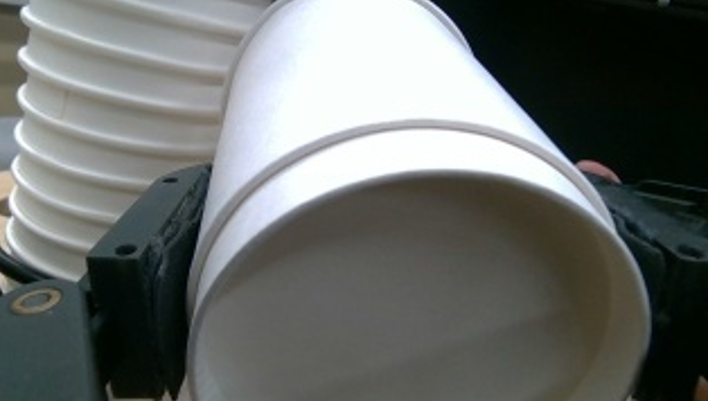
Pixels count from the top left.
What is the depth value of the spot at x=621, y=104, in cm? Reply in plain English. The z-distance from the camera to the spot at x=621, y=104 is 97.9 cm.
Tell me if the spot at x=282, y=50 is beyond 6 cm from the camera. Yes
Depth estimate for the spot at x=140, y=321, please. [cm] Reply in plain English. Along the camera's viewing axis, the spot at x=140, y=321 is 6.9 cm out.
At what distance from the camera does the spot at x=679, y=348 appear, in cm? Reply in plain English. From the lens, the spot at x=679, y=348 is about 7.8 cm away.
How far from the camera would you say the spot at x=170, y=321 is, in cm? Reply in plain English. The spot at x=170, y=321 appears at a camera distance of 7.4 cm.
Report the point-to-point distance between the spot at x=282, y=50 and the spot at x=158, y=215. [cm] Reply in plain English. The straight-line distance between the spot at x=282, y=50 and the spot at x=158, y=215 is 4.3 cm.
